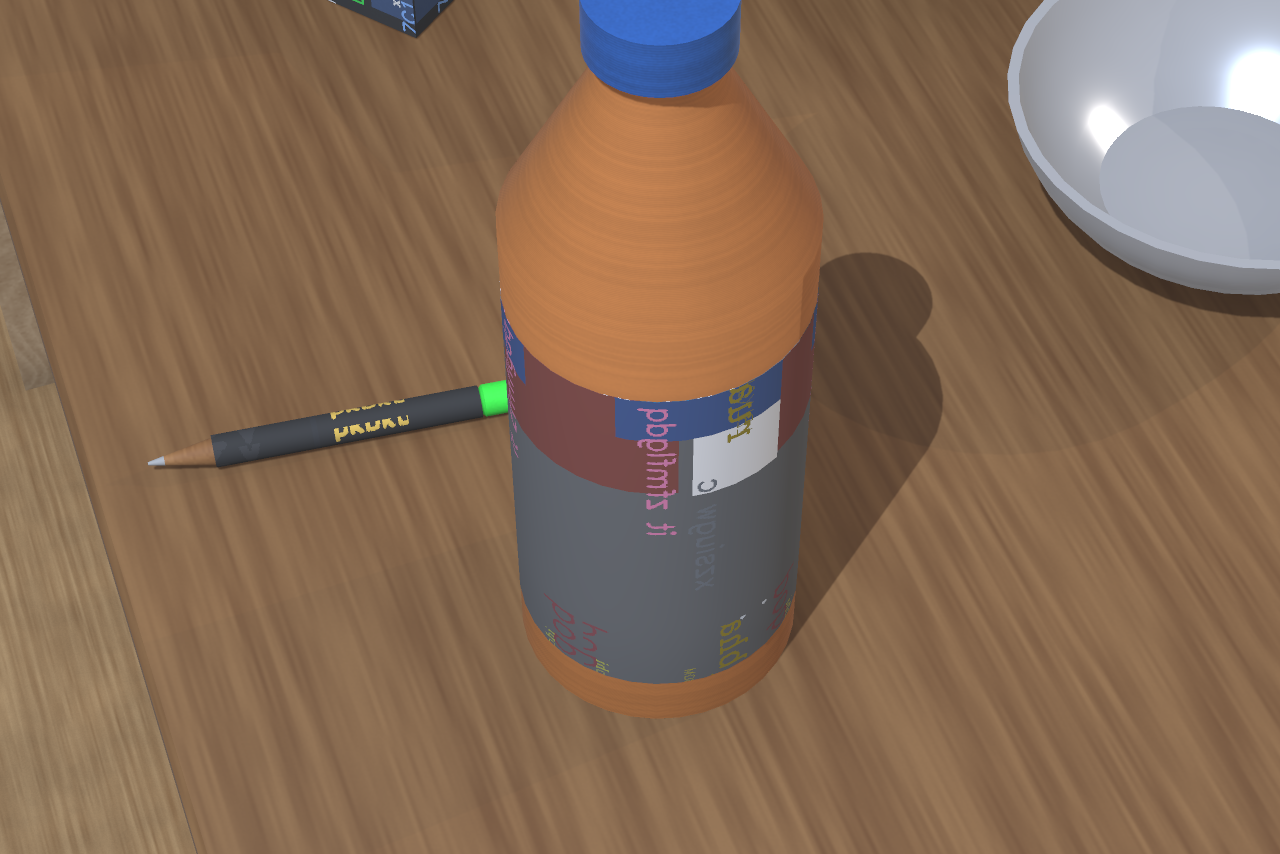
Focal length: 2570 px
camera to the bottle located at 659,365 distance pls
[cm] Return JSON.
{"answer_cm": 50.5}
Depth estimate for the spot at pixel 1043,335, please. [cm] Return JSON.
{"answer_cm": 68.0}
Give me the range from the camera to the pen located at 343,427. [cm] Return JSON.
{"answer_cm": 65.2}
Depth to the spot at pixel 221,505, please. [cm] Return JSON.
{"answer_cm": 64.5}
